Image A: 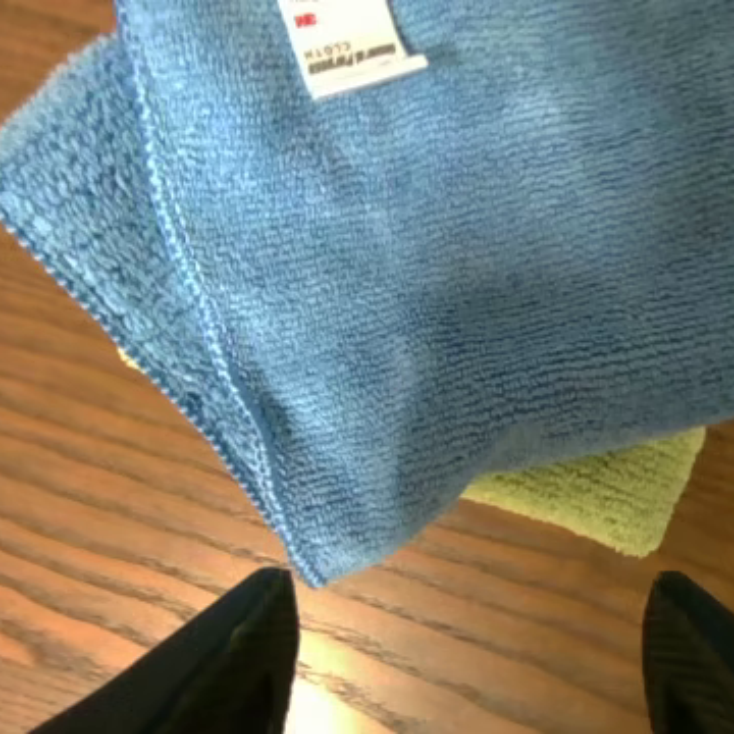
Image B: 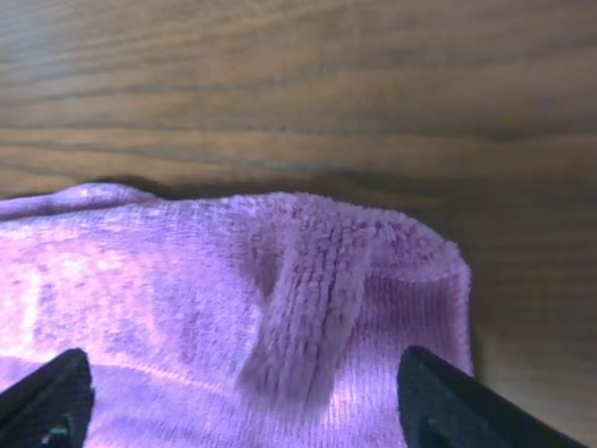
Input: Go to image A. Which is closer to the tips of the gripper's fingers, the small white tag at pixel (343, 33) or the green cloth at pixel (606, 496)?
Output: green cloth
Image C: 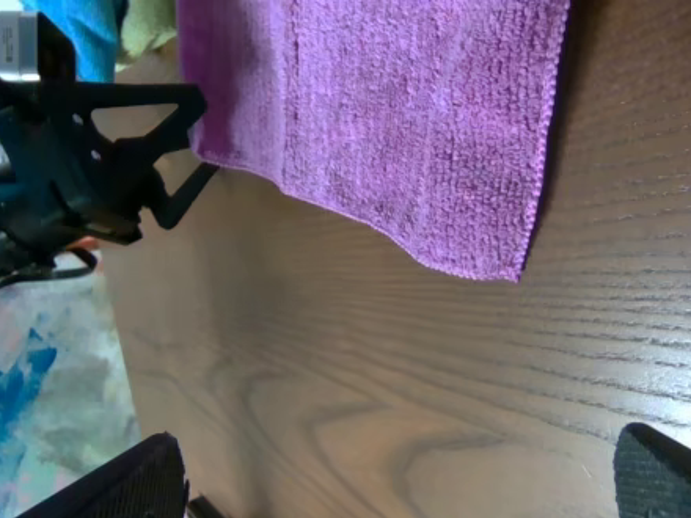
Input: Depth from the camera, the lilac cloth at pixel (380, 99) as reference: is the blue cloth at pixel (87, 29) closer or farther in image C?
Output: farther
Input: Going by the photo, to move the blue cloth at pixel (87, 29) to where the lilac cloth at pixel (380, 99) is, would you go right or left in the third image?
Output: right
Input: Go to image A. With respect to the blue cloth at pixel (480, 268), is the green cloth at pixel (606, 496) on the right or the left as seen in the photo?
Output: right
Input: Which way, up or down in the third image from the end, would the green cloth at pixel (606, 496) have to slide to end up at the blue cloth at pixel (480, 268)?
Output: up
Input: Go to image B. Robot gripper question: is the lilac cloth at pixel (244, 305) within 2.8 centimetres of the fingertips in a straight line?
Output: Nope
